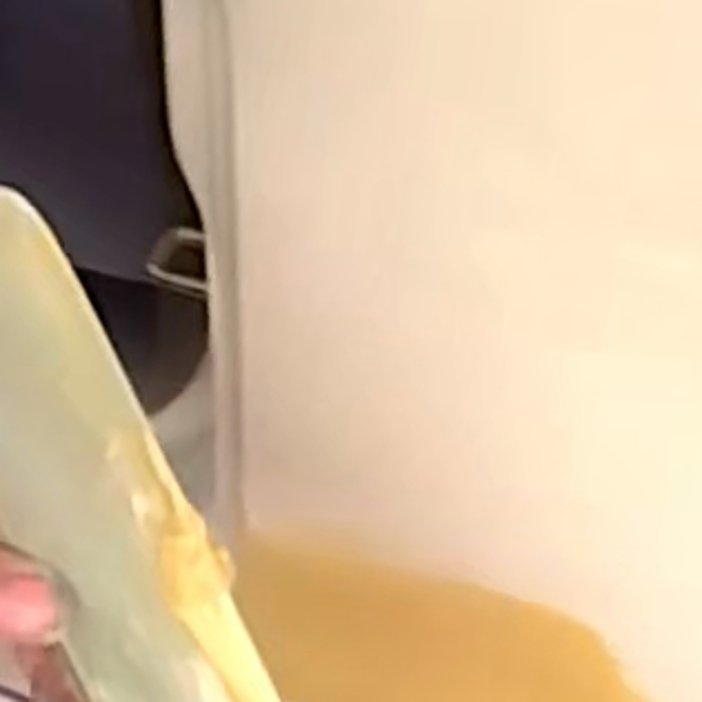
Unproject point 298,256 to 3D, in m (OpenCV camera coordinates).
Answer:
(-0.018, -0.033, 0.520)

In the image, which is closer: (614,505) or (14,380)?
(14,380)

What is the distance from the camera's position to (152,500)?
1.074ft

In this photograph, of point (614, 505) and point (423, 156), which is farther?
point (614, 505)

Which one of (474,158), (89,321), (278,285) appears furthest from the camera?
(278,285)

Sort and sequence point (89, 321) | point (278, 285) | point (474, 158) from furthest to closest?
point (278, 285) → point (474, 158) → point (89, 321)

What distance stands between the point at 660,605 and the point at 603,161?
7.65 inches

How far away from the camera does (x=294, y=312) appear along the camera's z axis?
533mm

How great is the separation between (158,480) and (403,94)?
19.3 centimetres

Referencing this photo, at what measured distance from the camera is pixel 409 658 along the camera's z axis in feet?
2.07

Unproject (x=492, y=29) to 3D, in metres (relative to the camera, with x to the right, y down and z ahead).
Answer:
(0.043, -0.096, 0.453)

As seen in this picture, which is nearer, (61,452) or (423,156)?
(61,452)

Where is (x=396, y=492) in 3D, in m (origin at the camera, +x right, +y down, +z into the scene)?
(0.018, 0.056, 0.571)

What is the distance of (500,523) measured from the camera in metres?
0.57

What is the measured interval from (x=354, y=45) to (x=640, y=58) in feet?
0.29

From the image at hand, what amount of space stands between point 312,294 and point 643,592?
0.587 feet

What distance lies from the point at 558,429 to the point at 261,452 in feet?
0.40

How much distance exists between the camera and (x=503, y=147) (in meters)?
0.47

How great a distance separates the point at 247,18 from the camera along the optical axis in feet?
1.55

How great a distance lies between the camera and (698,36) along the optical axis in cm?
43.8

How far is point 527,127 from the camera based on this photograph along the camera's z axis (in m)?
0.47

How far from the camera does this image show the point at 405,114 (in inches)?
18.74
